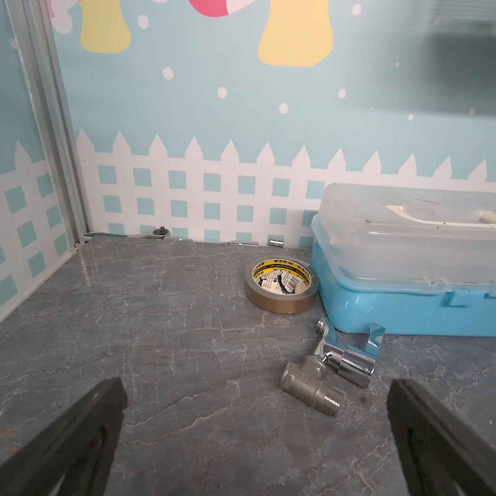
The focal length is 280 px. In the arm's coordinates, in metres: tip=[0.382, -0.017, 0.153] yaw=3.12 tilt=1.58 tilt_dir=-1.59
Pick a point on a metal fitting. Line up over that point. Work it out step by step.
Metal fitting: pixel (311, 387)
Where the gripper would land: below the picture
Offset right in the picture ≈ 0.058 m
Offset up in the picture ≈ 0.098 m
Picture right, in the arm's axes = (cos(yaw), sin(yaw)) = (cos(3.12), sin(3.12)) = (-1.000, 0.022)
Picture up, in the arm's axes = (-sin(yaw), cos(yaw)) = (-0.022, -1.000)
Move = offset right · picture right + offset up · picture up = 0.058 · (-1.000, 0.022) + 0.098 · (-0.022, -1.000) = (-0.060, -0.097) m
Goal = tip + move = (0.382, -0.017) + (-0.060, -0.097) = (0.322, -0.114) m
Distance to move = √((-0.060)² + (-0.097)²) = 0.114 m
Lined up already (within 0.02 m)? 0.114 ≥ 0.02, so no
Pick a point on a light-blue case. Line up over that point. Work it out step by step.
Light-blue case: pixel (443, 273)
Where the gripper would land: below the picture
Offset right in the picture ≈ 0.197 m
Offset up in the picture ≈ 0.173 m
Picture right, in the arm's axes = (cos(yaw), sin(yaw)) = (cos(3.12), sin(3.12)) = (-1.000, 0.022)
Picture up, in the arm's axes = (-sin(yaw), cos(yaw)) = (-0.022, -1.000)
Move = offset right · picture right + offset up · picture up = 0.197 · (-1.000, 0.022) + 0.173 · (-0.022, -1.000) = (-0.201, -0.169) m
Goal = tip + move = (0.382, -0.017) + (-0.201, -0.169) = (0.181, -0.186) m
Distance to move = √((-0.201)² + (-0.169)²) = 0.263 m
Lined up already (within 0.02 m)? 0.263 ≥ 0.02, so no
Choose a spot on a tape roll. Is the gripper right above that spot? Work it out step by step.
Tape roll: pixel (281, 284)
Where the gripper would land: below the picture
Offset right in the picture ≈ 0.047 m
Offset up in the picture ≈ 0.244 m
Picture right, in the arm's axes = (cos(yaw), sin(yaw)) = (cos(3.12), sin(3.12)) = (-1.000, 0.022)
Picture up, in the arm's axes = (-sin(yaw), cos(yaw)) = (-0.022, -1.000)
Move = offset right · picture right + offset up · picture up = 0.047 · (-1.000, 0.022) + 0.244 · (-0.022, -1.000) = (-0.052, -0.243) m
Goal = tip + move = (0.382, -0.017) + (-0.052, -0.243) = (0.330, -0.260) m
Distance to move = √((-0.052)² + (-0.243)²) = 0.249 m
Lined up (within 0.02 m)? 0.249 ≥ 0.02, so no
